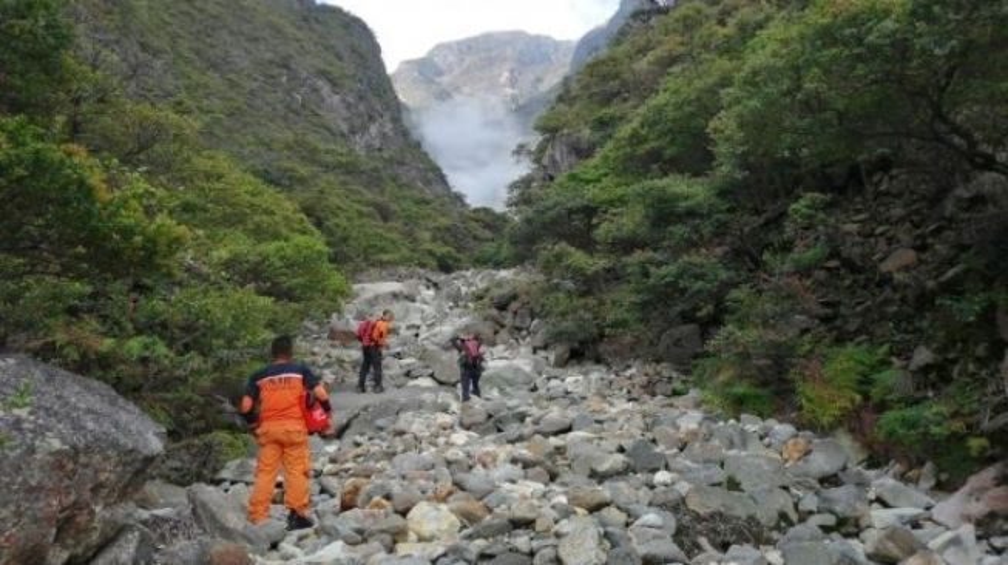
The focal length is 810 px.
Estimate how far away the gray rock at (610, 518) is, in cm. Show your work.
Edge pixels: (597, 517), (628, 517)
Physical size ~ 30.5 cm
Apparent size = 628 - 597 = 31 px
Distance from the camera = focal length * physical size / apparent size = 810 * 30.5 / 31 = 796.9 cm
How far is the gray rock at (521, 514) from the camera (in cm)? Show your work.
Edge pixels: (508, 512), (538, 512)
Physical size ~ 29.2 cm
Apparent size = 538 - 508 = 30 px
Distance from the camera = focal length * physical size / apparent size = 810 * 29.2 / 30 = 788.4 cm
